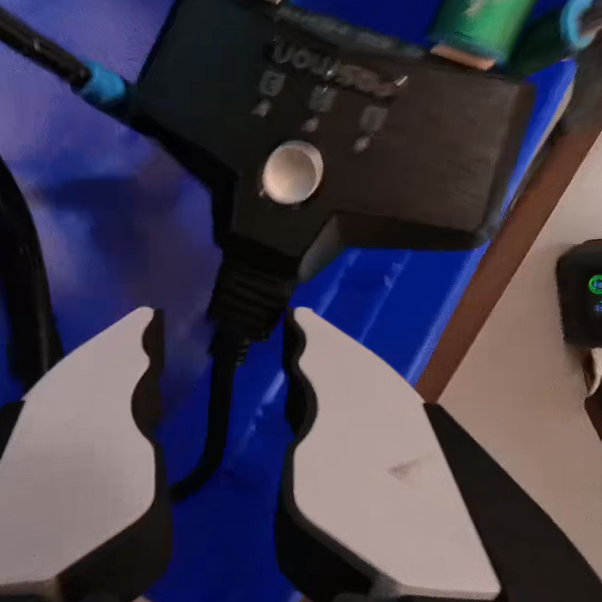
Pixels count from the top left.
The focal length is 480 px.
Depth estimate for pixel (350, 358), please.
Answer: About 10.8 centimeters
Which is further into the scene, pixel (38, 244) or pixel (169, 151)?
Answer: Pixel (38, 244)
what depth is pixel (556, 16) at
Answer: About 13.5 centimeters
